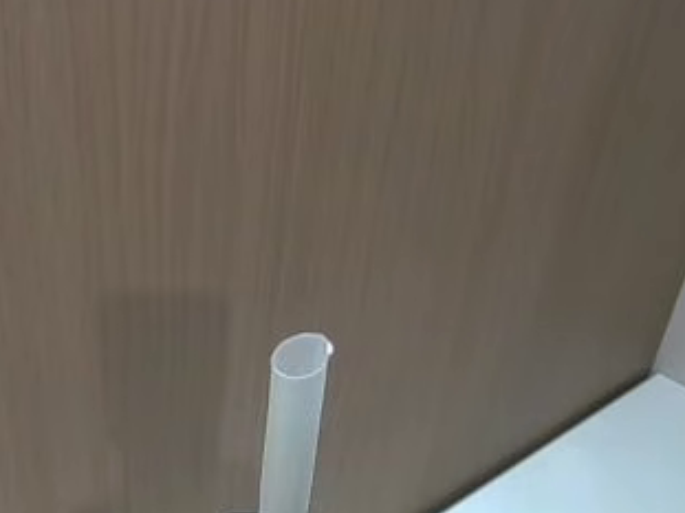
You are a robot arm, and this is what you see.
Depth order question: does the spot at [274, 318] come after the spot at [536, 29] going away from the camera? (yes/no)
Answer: No.
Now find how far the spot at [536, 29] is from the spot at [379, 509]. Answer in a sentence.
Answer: That's roughly 27.0cm.
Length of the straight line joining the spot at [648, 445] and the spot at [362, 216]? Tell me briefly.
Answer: Around 38.9cm.
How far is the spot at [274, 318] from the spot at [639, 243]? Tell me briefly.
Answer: Somewhere around 33.9cm.
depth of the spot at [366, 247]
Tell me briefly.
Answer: 38.5cm or so.
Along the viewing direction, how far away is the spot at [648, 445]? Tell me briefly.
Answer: Maybe 65.6cm.
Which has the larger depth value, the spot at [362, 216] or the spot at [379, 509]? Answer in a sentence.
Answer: The spot at [379, 509], it's more distant.
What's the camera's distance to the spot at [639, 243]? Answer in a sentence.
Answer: I'd estimate 60.8cm.
